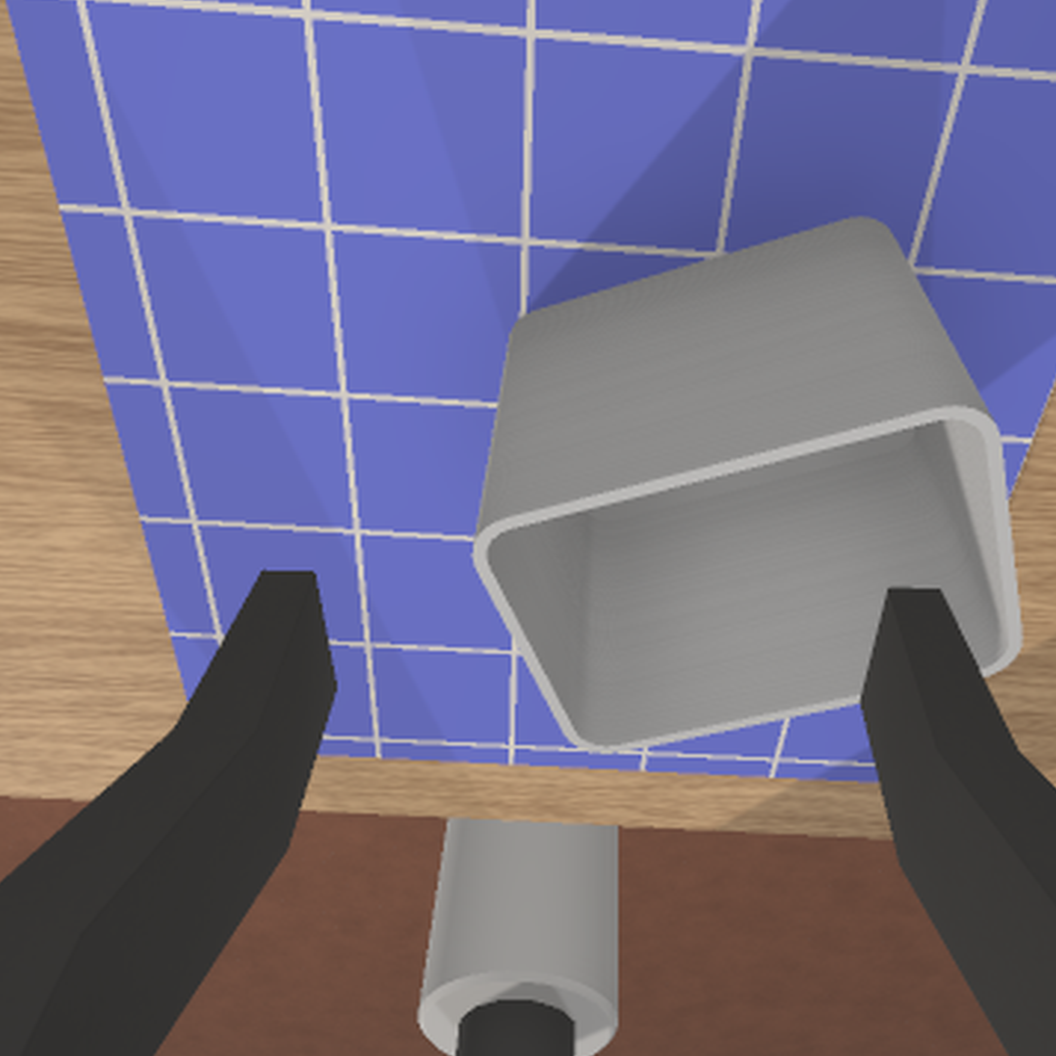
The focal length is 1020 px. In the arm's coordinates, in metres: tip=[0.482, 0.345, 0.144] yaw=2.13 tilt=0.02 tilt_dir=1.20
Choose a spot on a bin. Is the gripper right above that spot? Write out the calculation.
Bin: pixel (755, 545)
Spot straight below the gripper: (607, 222)
Gap right in the picture ≈ 0.042 m
Gap up in the picture ≈ -0.078 m
Picture right, in the arm's axes = (cos(yaw), sin(yaw)) = (cos(2.13), sin(2.13)) = (-0.531, 0.848)
Picture up, in the arm's axes = (-sin(yaw), cos(yaw)) = (-0.848, -0.531)
Move = gap right × picture right + gap up × picture up = 0.042 × (-0.531, 0.848) + (-0.078) × (-0.848, -0.531) = (0.044, 0.077) m
New position = tip + move = (0.482, 0.345) + (0.044, 0.077) = (0.526, 0.422) m
Distance to move = √(0.044² + 0.077²) = 0.089 m
Lined up (within 0.02 m)? 0.089 ≥ 0.02, so no
